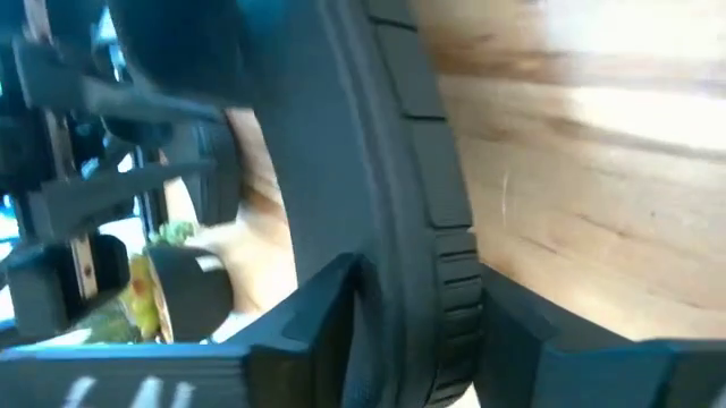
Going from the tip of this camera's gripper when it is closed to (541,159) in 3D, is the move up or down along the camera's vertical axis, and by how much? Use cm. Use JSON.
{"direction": "up", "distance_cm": 3.2}

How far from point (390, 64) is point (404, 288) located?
0.048m

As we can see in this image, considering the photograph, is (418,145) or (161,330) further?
(161,330)

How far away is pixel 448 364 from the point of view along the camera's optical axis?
80mm

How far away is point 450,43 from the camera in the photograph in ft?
0.400

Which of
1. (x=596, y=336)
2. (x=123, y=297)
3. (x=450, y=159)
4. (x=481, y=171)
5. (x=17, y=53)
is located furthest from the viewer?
(x=123, y=297)

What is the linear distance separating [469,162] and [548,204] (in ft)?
0.097

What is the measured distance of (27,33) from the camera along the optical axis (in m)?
0.163

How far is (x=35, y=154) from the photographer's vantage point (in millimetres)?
165

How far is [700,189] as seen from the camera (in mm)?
81

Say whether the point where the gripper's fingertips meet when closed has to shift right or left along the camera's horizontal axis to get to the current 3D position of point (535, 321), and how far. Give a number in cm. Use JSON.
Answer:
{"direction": "right", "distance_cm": 1.9}

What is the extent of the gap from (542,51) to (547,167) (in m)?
0.032

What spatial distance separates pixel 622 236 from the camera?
9.4 centimetres

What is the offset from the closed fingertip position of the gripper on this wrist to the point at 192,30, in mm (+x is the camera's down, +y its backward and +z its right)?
(-88, -35, -80)

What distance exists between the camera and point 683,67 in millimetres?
80

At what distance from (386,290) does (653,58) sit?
8.1cm

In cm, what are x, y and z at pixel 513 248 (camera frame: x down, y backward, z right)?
(1.4, -11.9, 4.7)

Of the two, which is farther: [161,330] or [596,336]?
[161,330]

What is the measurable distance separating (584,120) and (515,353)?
65 millimetres

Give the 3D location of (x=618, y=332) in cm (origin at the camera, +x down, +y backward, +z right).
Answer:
(3.5, -9.9, 6.9)

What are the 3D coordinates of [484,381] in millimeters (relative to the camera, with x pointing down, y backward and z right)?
(39, -80, 26)

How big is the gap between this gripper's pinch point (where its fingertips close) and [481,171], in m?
0.042

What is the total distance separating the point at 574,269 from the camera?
10.5cm

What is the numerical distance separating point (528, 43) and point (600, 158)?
0.038 metres

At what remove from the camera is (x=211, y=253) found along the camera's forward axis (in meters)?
0.339

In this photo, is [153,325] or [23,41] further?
[153,325]

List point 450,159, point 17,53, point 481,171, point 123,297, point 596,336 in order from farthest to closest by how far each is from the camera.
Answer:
point 123,297 > point 17,53 > point 481,171 > point 450,159 > point 596,336
